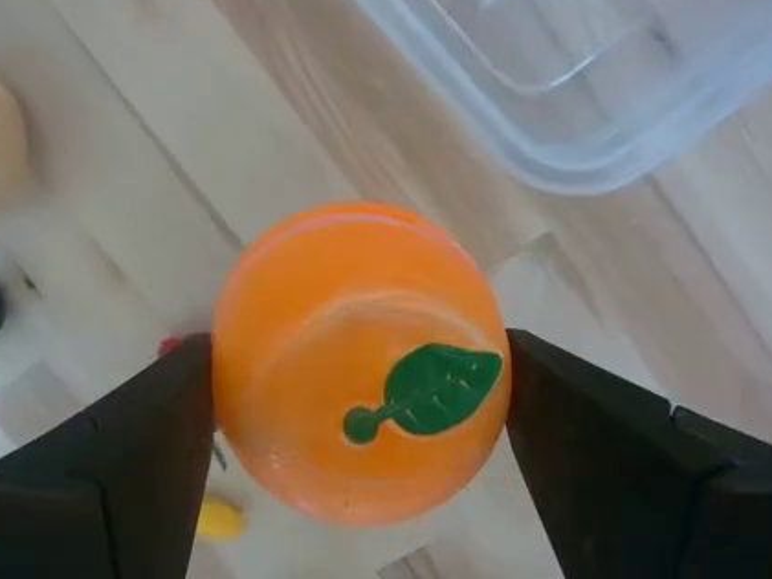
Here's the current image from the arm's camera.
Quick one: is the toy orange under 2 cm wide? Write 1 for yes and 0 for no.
0
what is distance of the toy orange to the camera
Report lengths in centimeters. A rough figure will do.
9
